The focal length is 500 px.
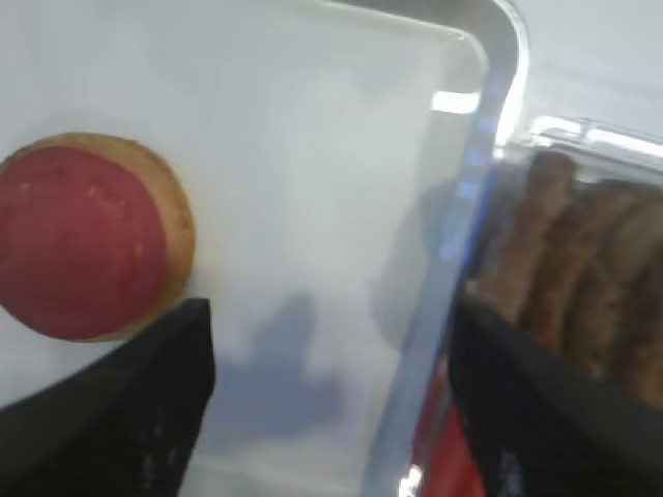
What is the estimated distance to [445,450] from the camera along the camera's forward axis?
200mm

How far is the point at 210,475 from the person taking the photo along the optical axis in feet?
0.82

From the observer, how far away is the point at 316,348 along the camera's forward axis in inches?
9.85

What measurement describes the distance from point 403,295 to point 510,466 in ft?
0.52

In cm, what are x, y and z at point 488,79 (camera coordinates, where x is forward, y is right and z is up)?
(23.5, 7.1, 7.1)

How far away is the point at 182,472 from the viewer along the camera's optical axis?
0.10 metres

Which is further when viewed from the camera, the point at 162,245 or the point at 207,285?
the point at 207,285

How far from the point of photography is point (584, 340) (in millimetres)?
187

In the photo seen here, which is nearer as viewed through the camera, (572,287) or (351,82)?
(572,287)

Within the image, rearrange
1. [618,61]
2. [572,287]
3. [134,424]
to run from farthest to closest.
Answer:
[618,61] > [572,287] > [134,424]

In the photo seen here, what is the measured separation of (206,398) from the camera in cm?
11.7

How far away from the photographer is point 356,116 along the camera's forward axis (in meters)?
0.24

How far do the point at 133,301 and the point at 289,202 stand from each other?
0.274ft

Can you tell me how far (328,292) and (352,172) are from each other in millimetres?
60

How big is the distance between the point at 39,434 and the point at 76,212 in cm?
18.0

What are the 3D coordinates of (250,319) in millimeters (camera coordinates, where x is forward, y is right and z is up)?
(249, -42, -43)

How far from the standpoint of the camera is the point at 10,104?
0.24 meters

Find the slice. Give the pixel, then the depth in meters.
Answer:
(75,237), 0.222 meters
